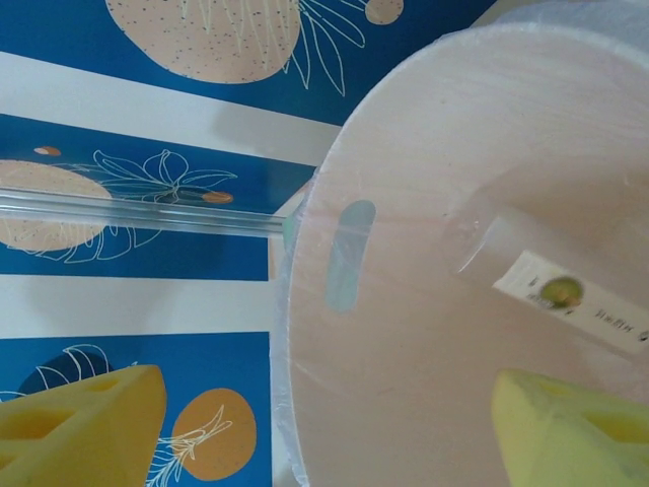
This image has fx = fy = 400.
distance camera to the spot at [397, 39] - 392 mm
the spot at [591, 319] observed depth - 271 mm
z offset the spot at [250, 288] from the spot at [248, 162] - 220 mm
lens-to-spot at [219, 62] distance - 412 mm
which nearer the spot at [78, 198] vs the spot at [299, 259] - the spot at [299, 259]
